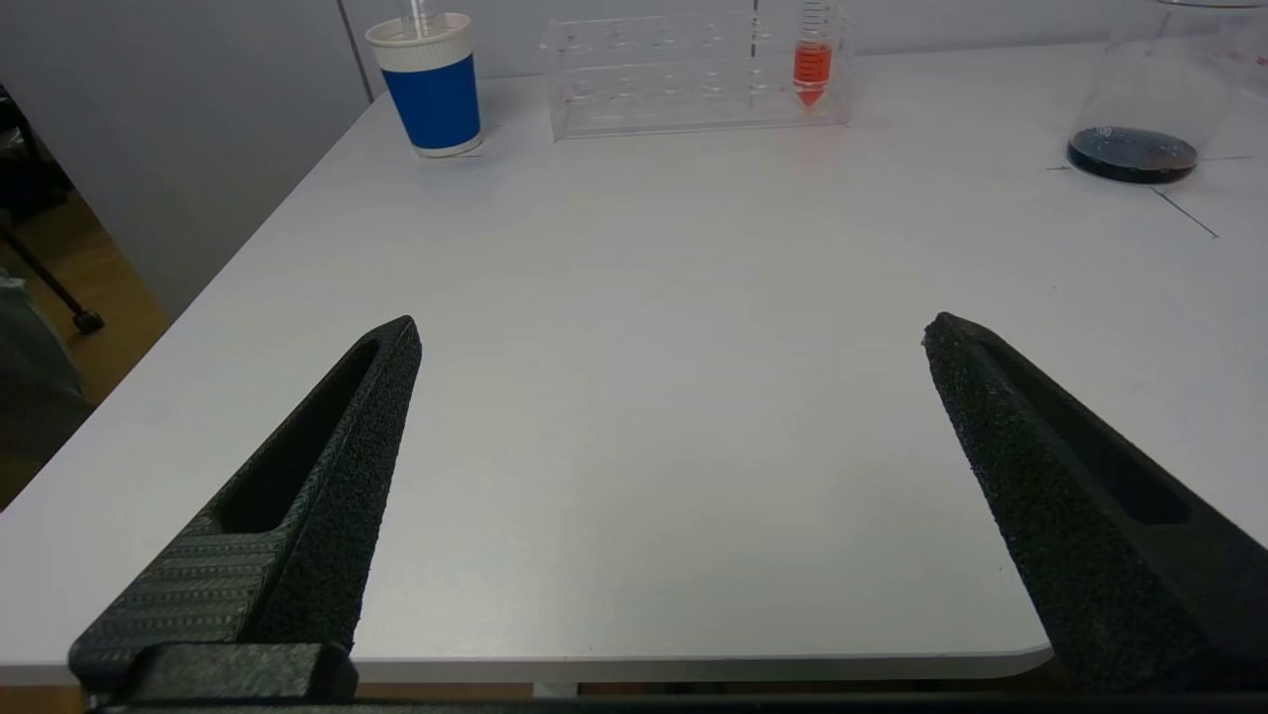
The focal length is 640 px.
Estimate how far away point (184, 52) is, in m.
0.708
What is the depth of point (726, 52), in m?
0.633
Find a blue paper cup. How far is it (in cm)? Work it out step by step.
Position in the image: (424, 62)
Edge pixels: (390, 91), (474, 81)
Size in the image = √((474 − 390)² + (91 − 81)²) = 85 px
Actual size ≈ 6.5 cm
Depth = focal length × actual size / size in the image = 640 × 6.5 / 85 = 48.9 cm
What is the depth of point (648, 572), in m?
0.228
